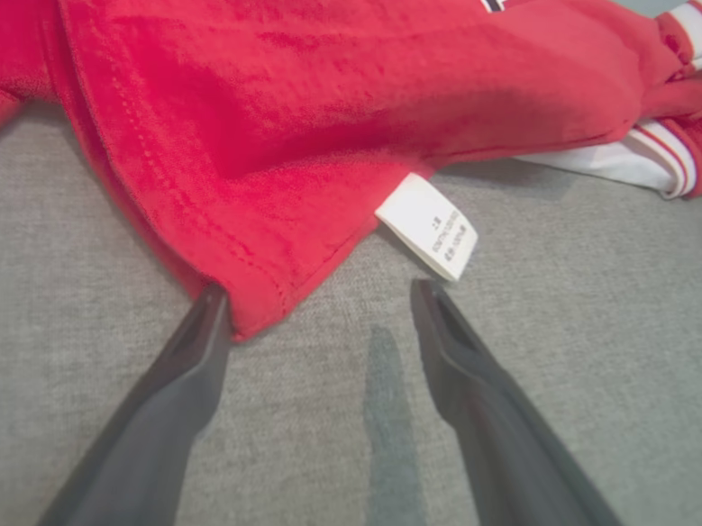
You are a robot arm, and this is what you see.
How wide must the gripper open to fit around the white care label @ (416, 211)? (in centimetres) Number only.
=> 3.1
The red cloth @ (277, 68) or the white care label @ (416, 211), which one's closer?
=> red cloth
